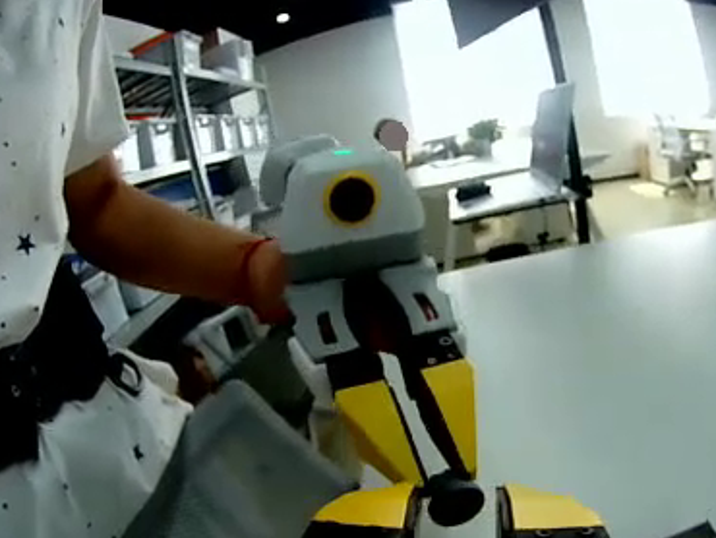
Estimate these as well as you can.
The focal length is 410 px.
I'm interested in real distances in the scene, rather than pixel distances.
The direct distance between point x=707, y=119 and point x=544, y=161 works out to 4.48 m.
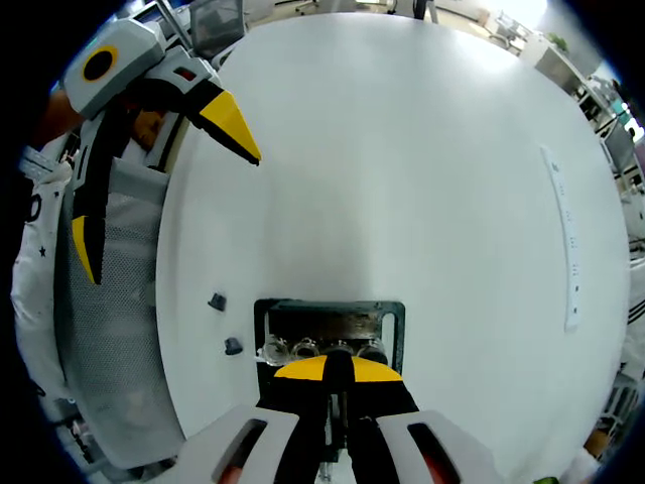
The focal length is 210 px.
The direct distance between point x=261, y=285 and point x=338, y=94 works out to 0.25 m.
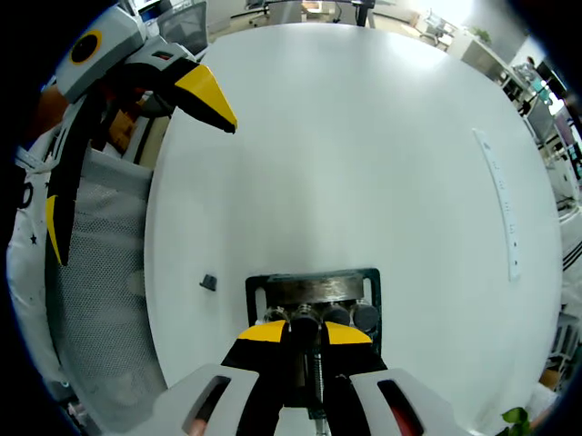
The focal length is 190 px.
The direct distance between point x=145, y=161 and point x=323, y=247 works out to 1.59 m.
